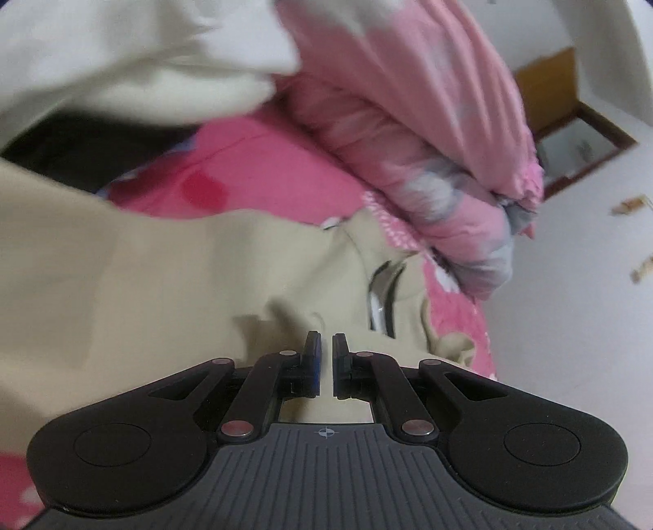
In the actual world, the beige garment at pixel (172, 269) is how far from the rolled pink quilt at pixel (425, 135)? The Euclidean distance from the beige garment at pixel (172, 269) to the rolled pink quilt at pixel (425, 135) measures 40.7 centimetres.
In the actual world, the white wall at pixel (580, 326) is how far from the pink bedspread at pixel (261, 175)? The Euclidean distance from the white wall at pixel (580, 326) to the pink bedspread at pixel (261, 175) measures 157.9 centimetres.
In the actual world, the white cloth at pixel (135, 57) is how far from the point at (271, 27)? The Euclidean distance from the white cloth at pixel (135, 57) to the point at (271, 27) measures 13.9 centimetres.
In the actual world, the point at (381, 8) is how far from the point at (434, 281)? The Euclidean distance from the point at (381, 8) to the point at (434, 281) measures 51.0 centimetres.
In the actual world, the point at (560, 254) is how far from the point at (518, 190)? The Euclidean distance from the point at (560, 254) to the point at (518, 190) measures 120.8 centimetres.
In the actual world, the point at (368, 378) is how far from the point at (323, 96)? The Euclidean distance from the point at (368, 378) to the point at (323, 96) measures 39.3 centimetres.
